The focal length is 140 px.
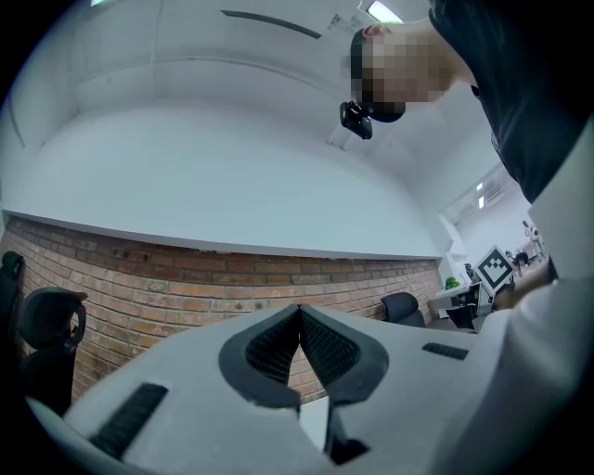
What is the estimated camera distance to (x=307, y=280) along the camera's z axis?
0.713m

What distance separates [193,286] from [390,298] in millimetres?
1087

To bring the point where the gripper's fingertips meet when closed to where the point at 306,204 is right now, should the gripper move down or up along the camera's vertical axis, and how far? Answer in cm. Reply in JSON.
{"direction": "up", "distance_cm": 23.5}

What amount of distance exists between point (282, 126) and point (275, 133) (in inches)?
10.12

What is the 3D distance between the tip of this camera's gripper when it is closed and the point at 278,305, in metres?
0.561

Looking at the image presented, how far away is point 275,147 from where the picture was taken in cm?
97.3

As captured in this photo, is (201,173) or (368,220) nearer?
(201,173)

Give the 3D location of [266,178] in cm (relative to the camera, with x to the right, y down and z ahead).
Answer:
(-16.9, -33.3, 75.9)

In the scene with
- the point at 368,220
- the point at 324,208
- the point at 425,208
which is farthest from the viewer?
the point at 425,208

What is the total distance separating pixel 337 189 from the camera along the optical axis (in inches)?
39.45

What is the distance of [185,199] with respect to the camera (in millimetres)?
507

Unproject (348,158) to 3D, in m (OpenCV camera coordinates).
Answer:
(0.620, -0.934, 1.482)

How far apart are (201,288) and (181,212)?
1.063 ft

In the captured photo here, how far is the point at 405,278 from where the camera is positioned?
107.6cm

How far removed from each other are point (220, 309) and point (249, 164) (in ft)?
2.553

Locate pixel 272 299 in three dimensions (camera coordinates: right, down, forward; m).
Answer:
(-0.109, 0.286, 0.600)

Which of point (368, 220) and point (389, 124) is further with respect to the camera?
point (389, 124)

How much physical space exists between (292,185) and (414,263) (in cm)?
155.0

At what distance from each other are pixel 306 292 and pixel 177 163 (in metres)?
0.975

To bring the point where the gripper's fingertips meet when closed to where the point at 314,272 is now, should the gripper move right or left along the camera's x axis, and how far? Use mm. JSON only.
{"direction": "right", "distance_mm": 90}

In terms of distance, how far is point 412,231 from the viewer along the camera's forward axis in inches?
51.47

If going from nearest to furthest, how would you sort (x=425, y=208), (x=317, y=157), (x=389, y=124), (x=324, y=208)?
(x=324, y=208)
(x=317, y=157)
(x=389, y=124)
(x=425, y=208)

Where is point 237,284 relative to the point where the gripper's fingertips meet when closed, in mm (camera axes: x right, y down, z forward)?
(-268, 158, 461)

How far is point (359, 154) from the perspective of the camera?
180.0cm

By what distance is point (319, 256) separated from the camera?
2.394 ft

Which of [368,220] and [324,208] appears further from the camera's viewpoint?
[368,220]

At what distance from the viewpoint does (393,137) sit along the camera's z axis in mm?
1674
